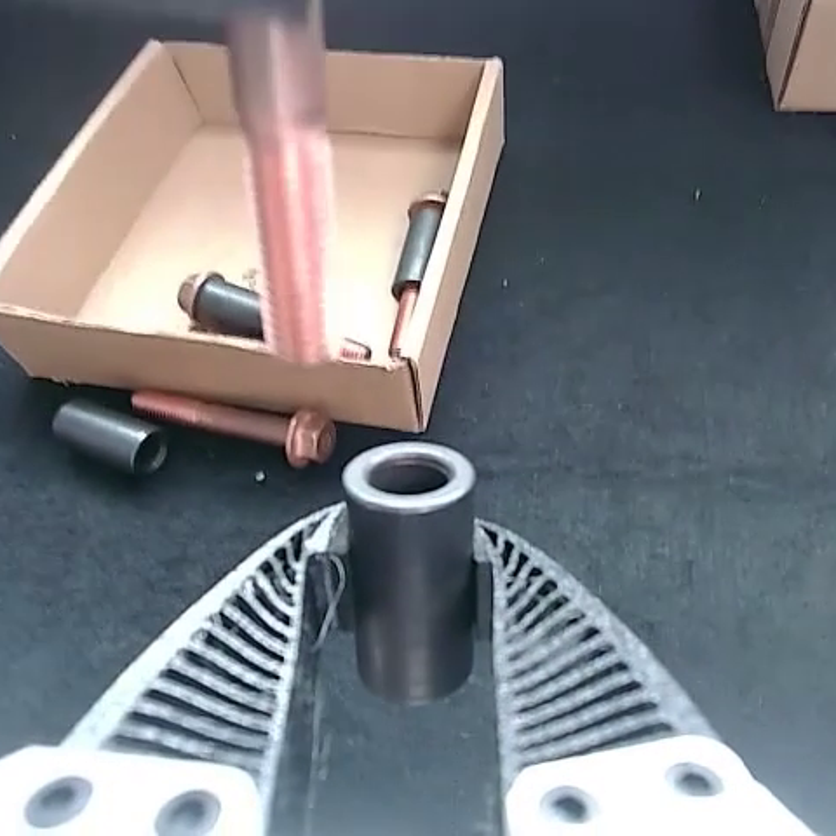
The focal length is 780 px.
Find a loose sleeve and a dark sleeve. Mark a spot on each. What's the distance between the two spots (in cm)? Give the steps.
Loose sleeve: at (110, 434), depth ≈ 26.0 cm
Dark sleeve: at (406, 568), depth ≈ 11.6 cm
Difference in the image plane ≈ 10.8 cm
Depth difference = 26.0 − 11.6 = 14.4 cm
Distance = √(difference in the image plane² + depth difference²) = √(10.8² + 14.4²) = 18.0 cm
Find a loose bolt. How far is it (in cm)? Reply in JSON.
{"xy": [229, 420], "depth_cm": 26.6}
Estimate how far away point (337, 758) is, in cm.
21.3
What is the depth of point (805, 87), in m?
0.336
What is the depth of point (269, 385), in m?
0.256
